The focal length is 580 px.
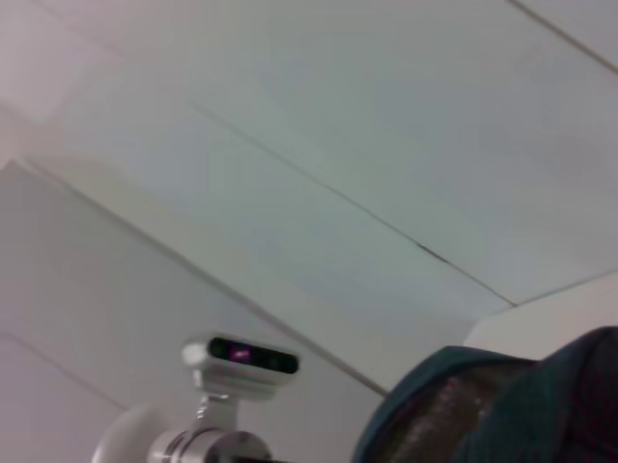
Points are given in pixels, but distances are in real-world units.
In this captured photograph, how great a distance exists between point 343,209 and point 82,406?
31.78 inches

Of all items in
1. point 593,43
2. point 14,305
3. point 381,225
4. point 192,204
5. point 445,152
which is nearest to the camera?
point 593,43

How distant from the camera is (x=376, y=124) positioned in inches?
21.52

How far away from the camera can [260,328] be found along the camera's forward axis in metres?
1.254

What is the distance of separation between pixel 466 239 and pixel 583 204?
0.142m

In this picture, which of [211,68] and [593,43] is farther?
[211,68]

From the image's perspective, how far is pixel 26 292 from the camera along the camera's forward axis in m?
1.208

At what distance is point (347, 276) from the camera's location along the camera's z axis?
0.854 m

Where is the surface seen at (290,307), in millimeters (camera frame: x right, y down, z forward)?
(-48, 142, 1112)

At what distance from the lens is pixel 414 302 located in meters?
0.818

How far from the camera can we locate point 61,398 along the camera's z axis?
1.199m

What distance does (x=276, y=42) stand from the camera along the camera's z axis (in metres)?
0.526

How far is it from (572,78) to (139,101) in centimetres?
52.8

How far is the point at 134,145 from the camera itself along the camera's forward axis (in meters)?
0.875

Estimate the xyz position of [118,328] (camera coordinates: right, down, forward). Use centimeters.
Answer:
(-41.0, 19.9, 122.2)

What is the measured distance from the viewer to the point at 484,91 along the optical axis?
18.02 inches

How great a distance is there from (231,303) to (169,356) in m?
0.167

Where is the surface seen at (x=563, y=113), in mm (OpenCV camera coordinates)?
(186, -90, 442)

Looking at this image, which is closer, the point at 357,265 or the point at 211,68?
the point at 211,68

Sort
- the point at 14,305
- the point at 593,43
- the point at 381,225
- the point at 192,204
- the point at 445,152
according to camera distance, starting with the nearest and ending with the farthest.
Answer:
1. the point at 593,43
2. the point at 445,152
3. the point at 381,225
4. the point at 192,204
5. the point at 14,305

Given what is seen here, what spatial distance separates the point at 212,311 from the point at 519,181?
0.857m

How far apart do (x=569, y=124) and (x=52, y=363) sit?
110.3 cm
